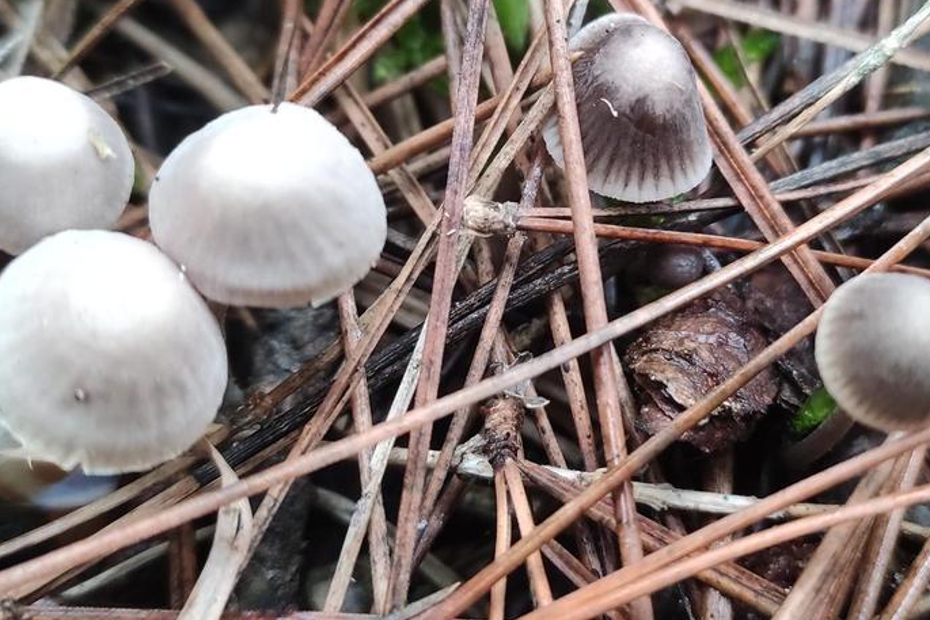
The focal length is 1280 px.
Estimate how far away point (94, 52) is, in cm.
12.1
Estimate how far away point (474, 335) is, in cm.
10.4
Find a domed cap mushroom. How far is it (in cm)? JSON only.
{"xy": [98, 354], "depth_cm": 8.2}
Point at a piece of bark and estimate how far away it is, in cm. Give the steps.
Position in the image: (701, 371)
Edges: (667, 315), (741, 438)
Apparent span = sqrt((741 - 667)^2 + (438 - 315)^2) = 144 px
True span: about 1.1 cm
Depth = focal length * true span / apparent span = 1280 * 1.1 / 144 = 9.8 cm
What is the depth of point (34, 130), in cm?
8.8
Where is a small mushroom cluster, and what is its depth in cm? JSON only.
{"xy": [126, 297], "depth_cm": 8.3}
